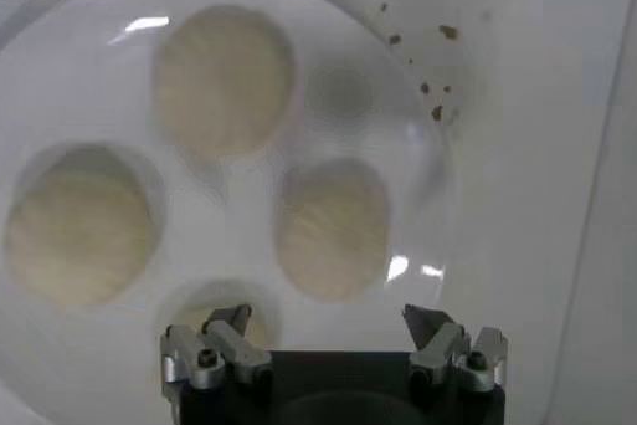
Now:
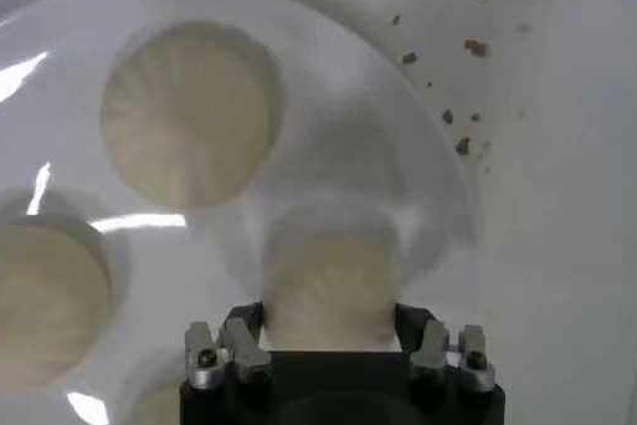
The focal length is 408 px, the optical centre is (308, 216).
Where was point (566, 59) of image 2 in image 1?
[520, 43]
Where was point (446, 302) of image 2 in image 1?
[422, 241]
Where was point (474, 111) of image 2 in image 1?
[447, 83]
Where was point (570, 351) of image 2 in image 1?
[519, 283]
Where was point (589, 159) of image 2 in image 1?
[536, 126]
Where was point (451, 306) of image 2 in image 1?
[425, 244]
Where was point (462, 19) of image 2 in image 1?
[437, 7]
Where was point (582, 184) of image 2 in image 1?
[531, 146]
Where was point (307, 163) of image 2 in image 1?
[311, 124]
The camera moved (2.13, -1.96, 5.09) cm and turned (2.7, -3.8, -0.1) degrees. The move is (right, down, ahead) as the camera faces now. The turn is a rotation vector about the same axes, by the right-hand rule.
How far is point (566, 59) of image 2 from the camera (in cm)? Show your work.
In image 1: (520, 43)
Lens distortion: small
With the camera's turn undone = (520, 43) rotated by (-2.7, 3.8, 0.1) degrees = (551, 60)
Shift in x = 551 - 566 = -15 px
Pixels from centre = 551 - 308 = 243 px
Depth = (focal length × move right - pixels from centre × move ahead) / shift = (408 × 2.13 - 243 × 5.09) / (-15) = (869.04 - 1236.87) / (-15) = -367.83 / (-15) = 24.5 cm
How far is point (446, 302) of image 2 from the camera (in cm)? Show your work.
In image 1: (422, 241)
Lens distortion: small
With the camera's turn undone = (422, 241) rotated by (-2.7, 3.8, 0.1) degrees = (452, 261)
Shift in y = 261 - 302 = -41 px
Pixels from centre = 261 - 216 = 45 px
Depth = (focal length × move down - pixels from centre × move ahead) / shift = (408 × (-1.96) - 45 × 5.09) / (-41) = (-799.68 - 229.05) / (-41) = -1028.73 / (-41) = 25.1 cm
